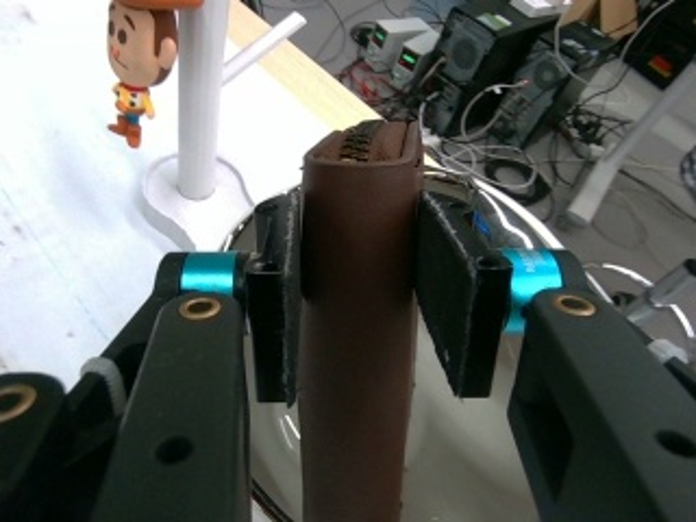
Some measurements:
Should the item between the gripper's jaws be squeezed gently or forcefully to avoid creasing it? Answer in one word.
Gently

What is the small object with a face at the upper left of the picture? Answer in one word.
Figurine

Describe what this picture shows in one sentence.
A black gripper holds a brown zippered case upright above a round, shiny-rimmed surface, with a small cowboy figure by a white stand on the left and electronics and tangled cables on the floor behind.

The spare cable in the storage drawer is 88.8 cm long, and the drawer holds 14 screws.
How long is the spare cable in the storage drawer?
88.8 cm long

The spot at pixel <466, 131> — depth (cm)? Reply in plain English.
Somewhere near 159.4cm.

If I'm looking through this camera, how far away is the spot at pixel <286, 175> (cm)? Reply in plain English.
About 30.6cm.

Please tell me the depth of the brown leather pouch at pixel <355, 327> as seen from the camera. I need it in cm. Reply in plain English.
Around 9.7cm.

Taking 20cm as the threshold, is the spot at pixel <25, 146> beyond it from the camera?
Yes.

